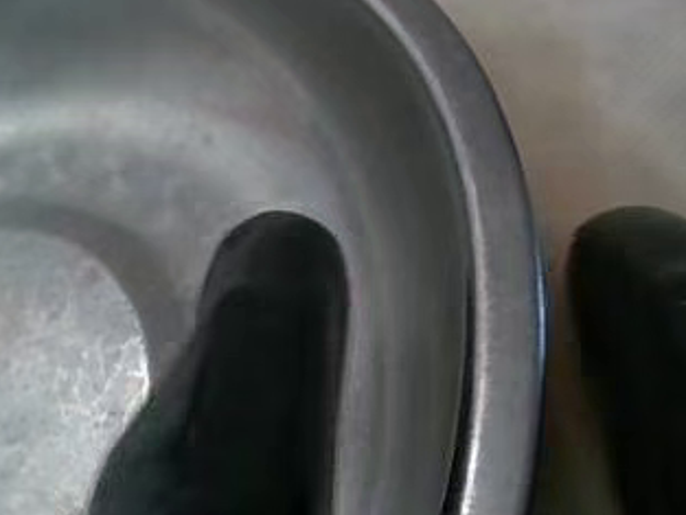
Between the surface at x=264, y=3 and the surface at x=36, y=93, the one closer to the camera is the surface at x=264, y=3.
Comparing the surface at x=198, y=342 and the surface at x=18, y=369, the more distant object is the surface at x=18, y=369.
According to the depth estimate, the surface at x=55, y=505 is 12 cm from the camera.
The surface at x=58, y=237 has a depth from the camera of 15 cm.
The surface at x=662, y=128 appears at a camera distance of 13 cm.
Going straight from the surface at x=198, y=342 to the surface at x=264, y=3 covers 7 cm.
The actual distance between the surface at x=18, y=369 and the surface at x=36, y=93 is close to 6 cm.
